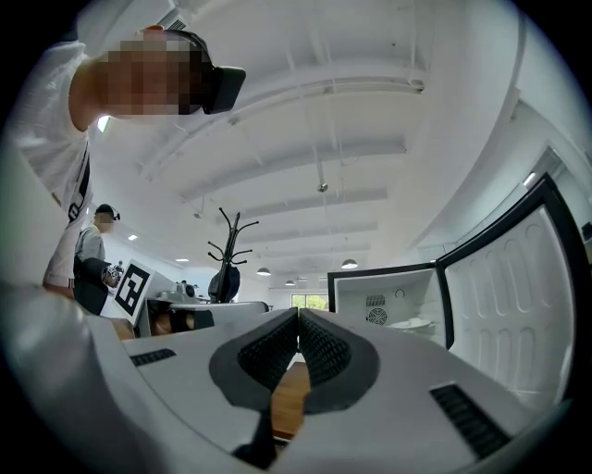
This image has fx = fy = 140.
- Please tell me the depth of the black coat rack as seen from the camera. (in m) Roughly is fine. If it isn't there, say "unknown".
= 1.1
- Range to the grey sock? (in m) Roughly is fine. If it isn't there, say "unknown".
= unknown
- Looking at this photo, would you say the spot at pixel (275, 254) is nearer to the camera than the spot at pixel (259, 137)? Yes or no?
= No.
